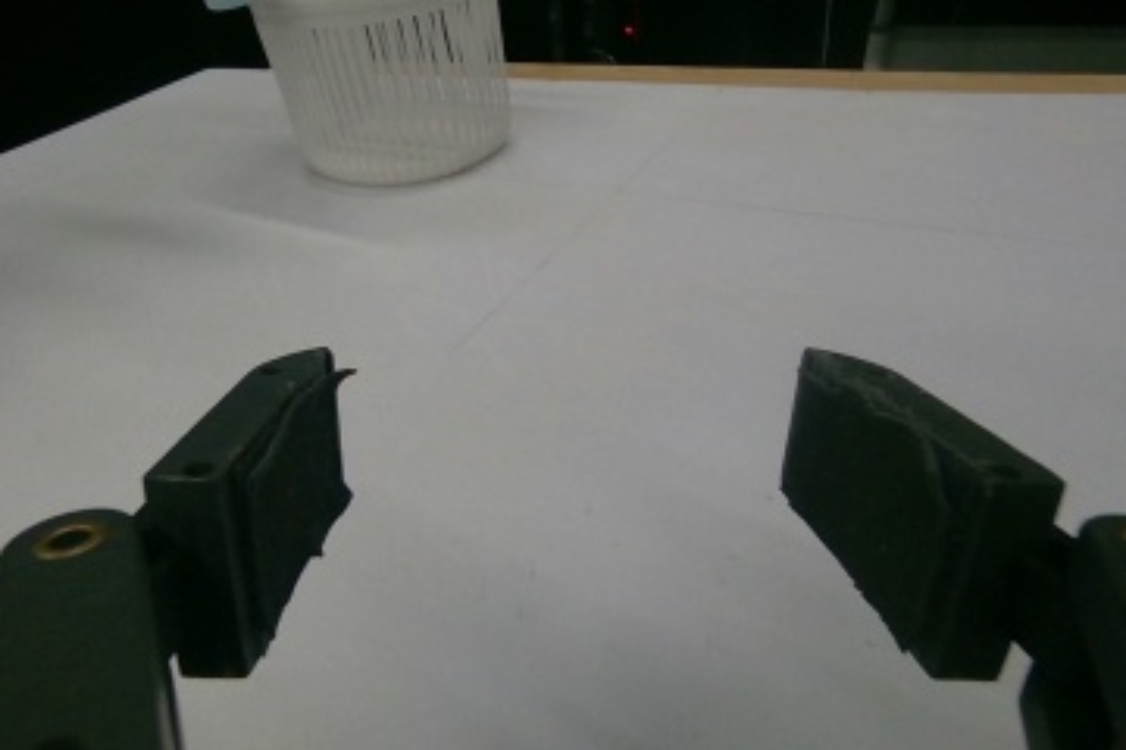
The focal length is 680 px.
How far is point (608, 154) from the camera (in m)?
0.35
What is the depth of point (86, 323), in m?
0.29
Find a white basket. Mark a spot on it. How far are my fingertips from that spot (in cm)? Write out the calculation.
Where the fingertips would meet: at (562, 414), depth ≈ 11.2 cm
White basket: at (386, 67), depth ≈ 32.3 cm
Ahead = object depth - fingertip depth = 32.3 - 11.2 = 21.1 cm
Right of the fingertips ≈ -6.7 cm
Down from the fingertips ≈ -15.3 cm
Distance = √(ahead² + right² + down²) = √(21.1² + (-6.7)² + (-15.3)²) = 26.9 cm
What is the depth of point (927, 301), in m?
0.22
